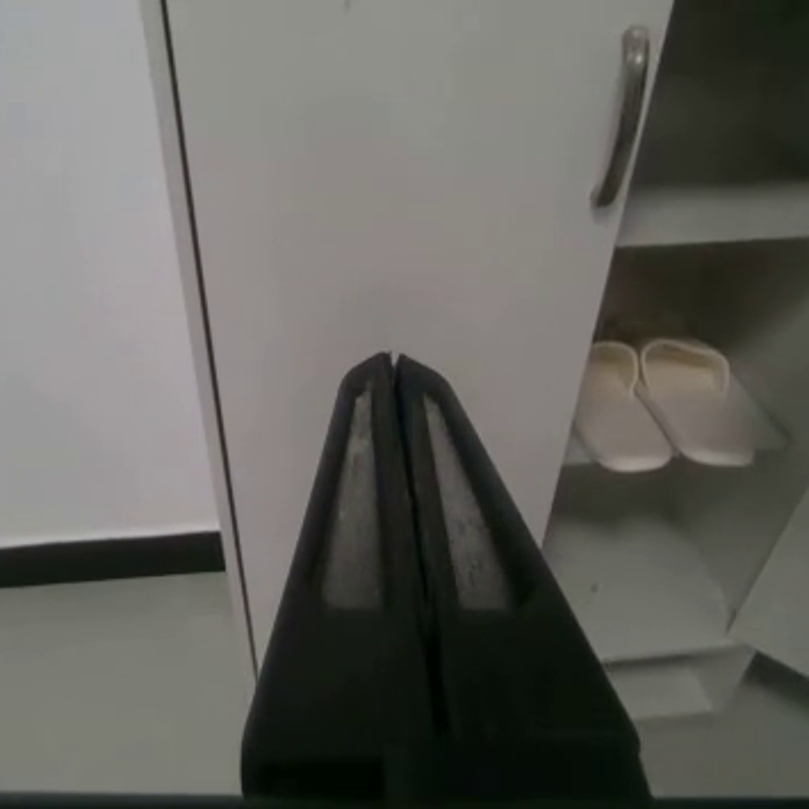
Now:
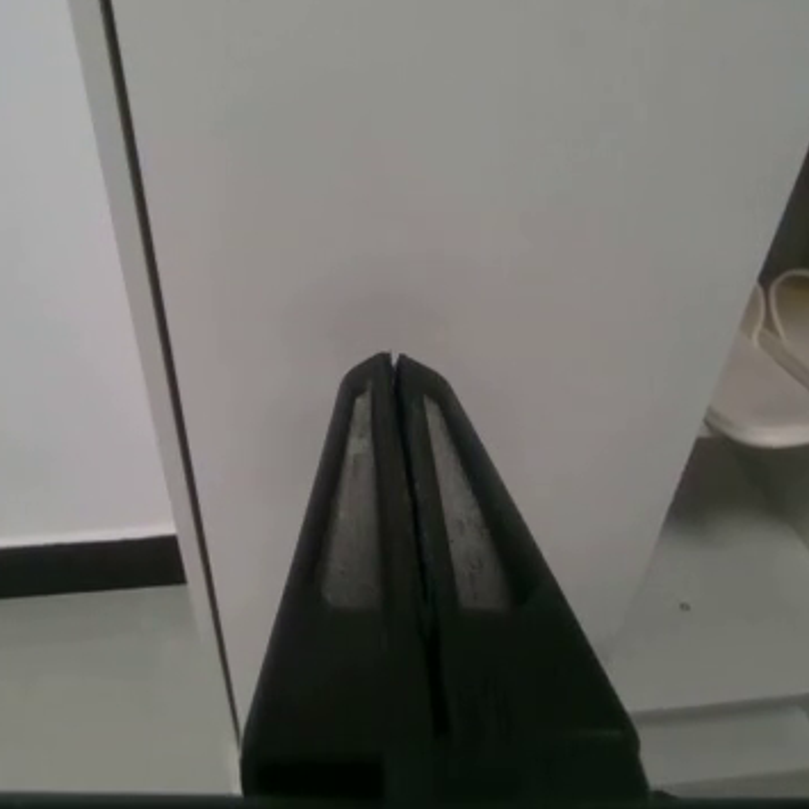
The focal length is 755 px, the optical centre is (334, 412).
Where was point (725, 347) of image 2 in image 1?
[575, 413]
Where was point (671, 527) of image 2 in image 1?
[588, 527]
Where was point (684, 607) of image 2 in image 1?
[593, 587]
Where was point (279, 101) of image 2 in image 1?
[299, 291]
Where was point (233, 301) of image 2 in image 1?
[270, 392]
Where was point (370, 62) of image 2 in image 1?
[350, 271]
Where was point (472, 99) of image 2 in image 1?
[407, 286]
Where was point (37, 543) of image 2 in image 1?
[93, 538]
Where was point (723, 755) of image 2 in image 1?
[626, 701]
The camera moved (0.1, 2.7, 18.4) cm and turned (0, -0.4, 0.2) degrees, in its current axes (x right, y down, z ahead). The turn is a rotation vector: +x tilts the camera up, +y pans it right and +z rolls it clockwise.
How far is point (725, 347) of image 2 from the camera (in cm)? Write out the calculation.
Same point in image 1: (575, 413)
Lens distortion: small
Corrected for the turn = (575, 413) rotated by (0, 0.4, -0.2) degrees = (581, 412)
Parallax in x = 581 - 725 = -144 px
Pixels from centre = 581 - 334 = 247 px
Depth = (focal length * move right - pixels from centre * move ahead) / parallax = (755 * 0.1 - 247 * 18.4) / (-144) = (75.5 - 4544.8) / (-144) = -4469.3 / (-144) = 31.0 cm
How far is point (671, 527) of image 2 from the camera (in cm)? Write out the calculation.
Same point in image 1: (588, 527)
Lens distortion: small
Corrected for the turn = (588, 527) rotated by (0, 0.4, -0.2) degrees = (594, 526)
Parallax in x = 594 - 671 = -77 px
Pixels from centre = 594 - 334 = 260 px
Depth = (focal length * move right - pixels from centre * move ahead) / parallax = (755 * 0.1 - 260 * 18.4) / (-77) = (75.5 - 4784) / (-77) = -4708.5 / (-77) = 61.1 cm
